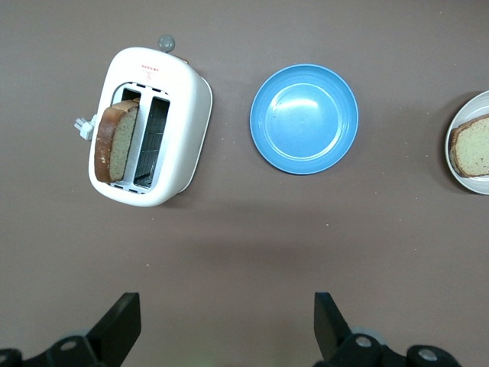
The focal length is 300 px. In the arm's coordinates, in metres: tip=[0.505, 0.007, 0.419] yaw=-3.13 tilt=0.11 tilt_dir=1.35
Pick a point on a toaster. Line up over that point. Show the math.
Toaster: pixel (173, 95)
Spot straight below the gripper: (247, 176)
Gap right in the image ≈ -0.093 m
Gap up in the image ≈ 0.140 m
Image right, in the arm's axes = (cos(yaw), sin(yaw)) = (cos(-3.13), sin(-3.13)) = (-1.000, -0.012)
Image up, in the arm's axes = (-sin(yaw), cos(yaw)) = (0.012, -1.000)
Move = gap right × image right + gap up × image up = -0.093 × (-1.000, -0.012) + 0.140 × (0.012, -1.000) = (0.095, -0.139) m
Goal = tip + move = (0.505, 0.007) + (0.095, -0.139) = (0.600, -0.132) m
Distance to move = √(0.095² + (-0.139)²) = 0.168 m
Lined up before moving (within 0.02 m)? 0.168 ≥ 0.02, so no
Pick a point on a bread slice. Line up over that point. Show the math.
Bread slice: pixel (118, 121)
Spot straight below the gripper: (247, 176)
Gap right in the image ≈ -0.149 m
Gap up in the image ≈ 0.104 m
Image right, in the arm's axes = (cos(yaw), sin(yaw)) = (cos(-3.13), sin(-3.13)) = (-1.000, -0.012)
Image up, in the arm's axes = (-sin(yaw), cos(yaw)) = (0.012, -1.000)
Move = gap right × image right + gap up × image up = -0.149 × (-1.000, -0.012) + 0.104 × (0.012, -1.000) = (0.150, -0.102) m
Goal = tip + move = (0.505, 0.007) + (0.150, -0.102) = (0.655, -0.095) m
Distance to move = √(0.150² + (-0.102)²) = 0.181 m
Lined up before moving (within 0.02 m)? 0.181 ≥ 0.02, so no
